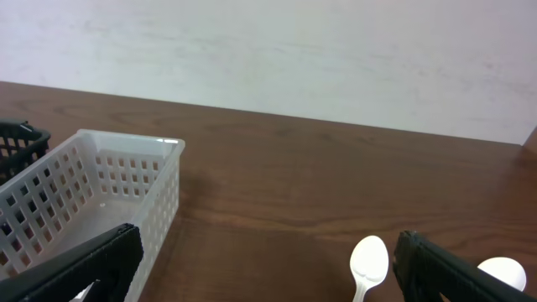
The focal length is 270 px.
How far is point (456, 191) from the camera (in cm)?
43.2
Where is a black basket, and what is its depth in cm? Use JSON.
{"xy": [23, 138], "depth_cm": 29.7}
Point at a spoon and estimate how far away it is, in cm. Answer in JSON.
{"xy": [370, 262], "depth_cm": 28.1}
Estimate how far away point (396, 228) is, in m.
0.35
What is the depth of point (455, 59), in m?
0.53
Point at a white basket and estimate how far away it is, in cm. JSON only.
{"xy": [101, 184], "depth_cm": 33.2}
